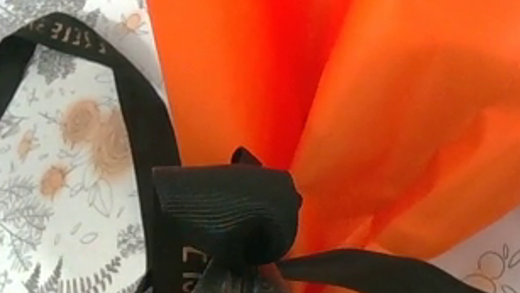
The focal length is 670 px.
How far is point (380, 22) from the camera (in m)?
0.19
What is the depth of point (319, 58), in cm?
22.4
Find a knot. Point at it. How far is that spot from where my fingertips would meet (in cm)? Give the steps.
Where the fingertips would meet: pixel (244, 266), depth ≈ 14.9 cm
Knot: pixel (236, 212), depth ≈ 11.8 cm
Ahead = object depth - fingertip depth = 11.8 - 14.9 = -3.1 cm
Right of the fingertips ≈ -0.1 cm
Down from the fingertips ≈ -1.3 cm
Total distance = sqrt(ahead^2 + right^2 + down^2) = sqrt((-3.1)^2 + (-0.1)^2 + (-1.3)^2) = 3.4 cm
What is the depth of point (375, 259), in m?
0.20
